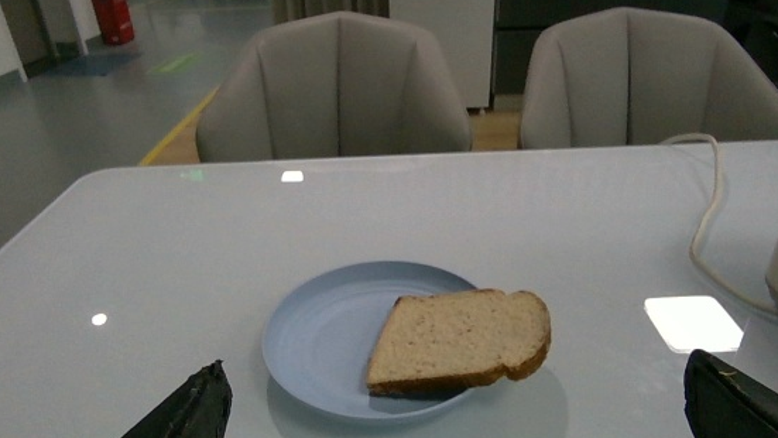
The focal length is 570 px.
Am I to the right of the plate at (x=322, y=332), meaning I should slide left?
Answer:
yes
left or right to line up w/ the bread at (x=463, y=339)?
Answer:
right
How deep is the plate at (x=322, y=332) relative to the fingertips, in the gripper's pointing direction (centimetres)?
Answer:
31.5
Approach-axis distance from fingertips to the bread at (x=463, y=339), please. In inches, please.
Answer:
10.1
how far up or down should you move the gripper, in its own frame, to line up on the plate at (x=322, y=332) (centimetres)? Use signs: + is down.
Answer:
25.4
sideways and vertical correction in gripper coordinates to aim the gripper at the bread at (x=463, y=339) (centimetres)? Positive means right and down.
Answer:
(4.7, 21.3)
